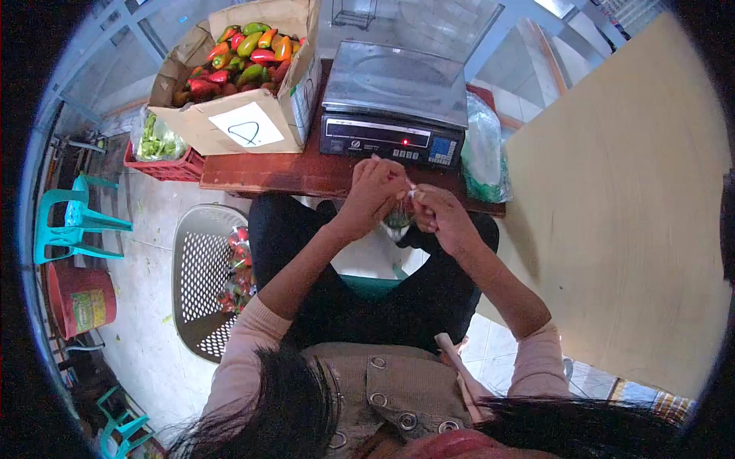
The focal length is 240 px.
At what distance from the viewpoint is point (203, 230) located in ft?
2.041

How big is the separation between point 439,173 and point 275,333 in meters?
0.502

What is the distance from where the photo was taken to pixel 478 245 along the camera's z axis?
31.5cm

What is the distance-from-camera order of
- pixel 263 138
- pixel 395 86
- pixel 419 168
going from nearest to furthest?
pixel 263 138, pixel 395 86, pixel 419 168

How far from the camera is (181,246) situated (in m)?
0.518

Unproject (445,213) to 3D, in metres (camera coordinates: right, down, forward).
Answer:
(0.096, -0.017, 0.325)

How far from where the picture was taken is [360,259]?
95.3 centimetres

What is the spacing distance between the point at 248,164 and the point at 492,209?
26.08 inches

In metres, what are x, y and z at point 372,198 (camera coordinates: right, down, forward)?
(-0.007, -0.040, 0.348)

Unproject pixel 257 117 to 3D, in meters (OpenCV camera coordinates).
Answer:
(-0.224, -0.200, 0.364)

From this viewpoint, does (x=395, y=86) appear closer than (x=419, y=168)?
Yes

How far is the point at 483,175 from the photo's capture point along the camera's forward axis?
0.581 m

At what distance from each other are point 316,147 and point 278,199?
162mm

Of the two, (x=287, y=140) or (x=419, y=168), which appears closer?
(x=287, y=140)

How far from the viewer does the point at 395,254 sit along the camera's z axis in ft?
3.160

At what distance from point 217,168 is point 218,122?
23.3 centimetres

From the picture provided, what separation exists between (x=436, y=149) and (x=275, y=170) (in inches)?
15.70

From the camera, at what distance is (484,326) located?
3.249ft

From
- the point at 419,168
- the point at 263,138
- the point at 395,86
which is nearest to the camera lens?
the point at 263,138

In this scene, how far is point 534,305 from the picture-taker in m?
0.302

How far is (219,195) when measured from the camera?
0.883 metres

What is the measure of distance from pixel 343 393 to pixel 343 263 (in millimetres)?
755
